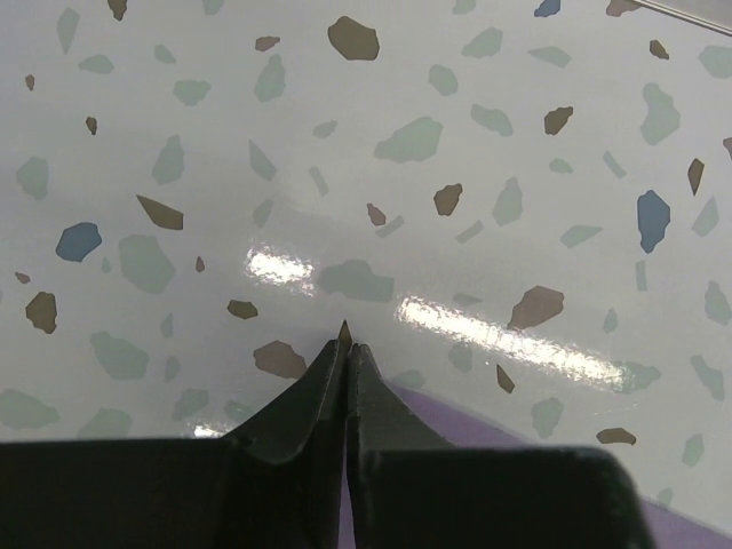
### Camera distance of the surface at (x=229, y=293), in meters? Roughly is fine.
0.15 m.

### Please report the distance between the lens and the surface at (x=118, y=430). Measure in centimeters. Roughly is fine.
15 cm.

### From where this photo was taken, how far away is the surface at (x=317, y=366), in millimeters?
117 mm.

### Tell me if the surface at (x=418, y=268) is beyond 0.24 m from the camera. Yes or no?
No.

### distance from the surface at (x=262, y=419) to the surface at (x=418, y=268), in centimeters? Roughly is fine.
8 cm.

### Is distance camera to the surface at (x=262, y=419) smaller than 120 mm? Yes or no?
Yes.

